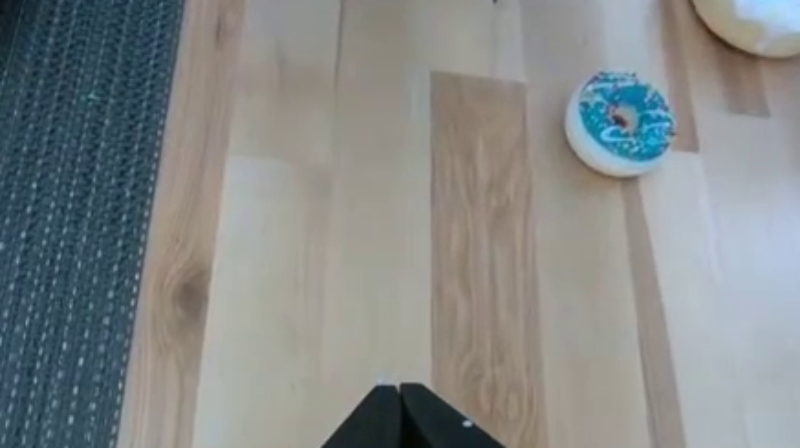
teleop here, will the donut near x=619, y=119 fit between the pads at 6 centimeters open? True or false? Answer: true
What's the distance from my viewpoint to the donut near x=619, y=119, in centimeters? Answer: 26.2
